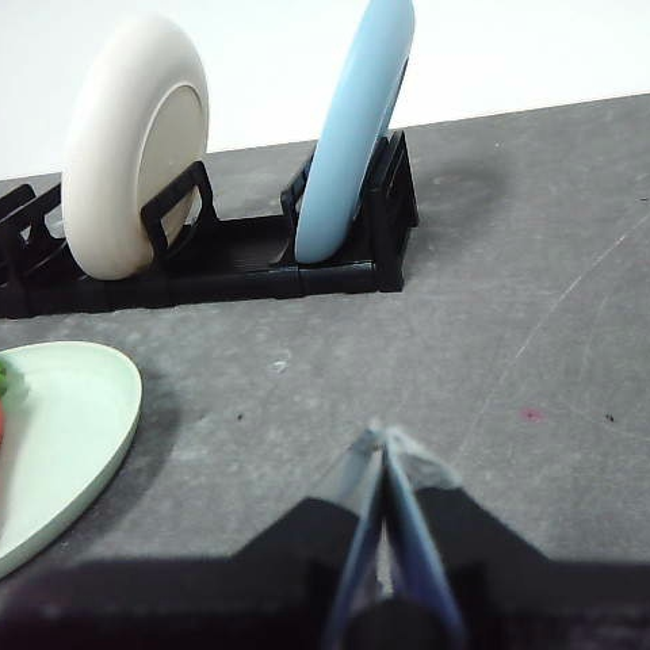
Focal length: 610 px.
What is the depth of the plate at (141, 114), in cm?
41.2
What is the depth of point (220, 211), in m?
0.621
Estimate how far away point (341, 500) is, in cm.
9.5
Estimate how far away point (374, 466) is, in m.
0.110
